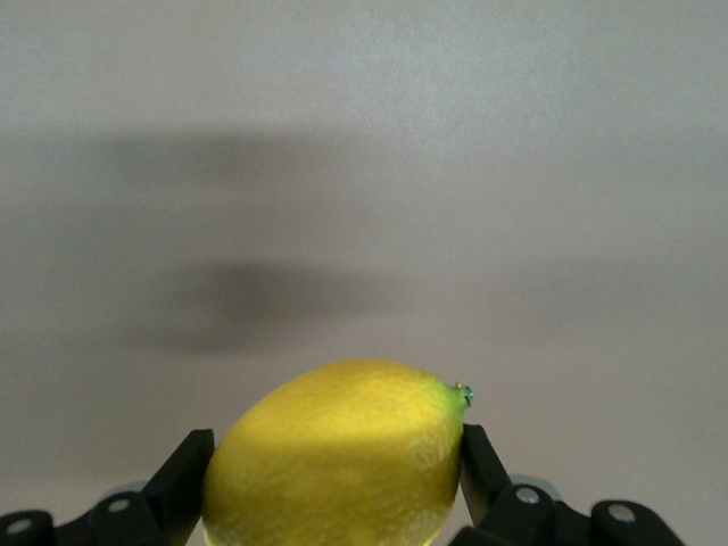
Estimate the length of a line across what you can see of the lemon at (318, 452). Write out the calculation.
Actual span ≈ 7.4 cm
Edge pixels: (214, 452), (457, 452)
Span in the image = 457 - 214 = 243 px
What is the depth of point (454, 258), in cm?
32.1
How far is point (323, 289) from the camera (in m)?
0.324
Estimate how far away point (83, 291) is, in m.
0.316
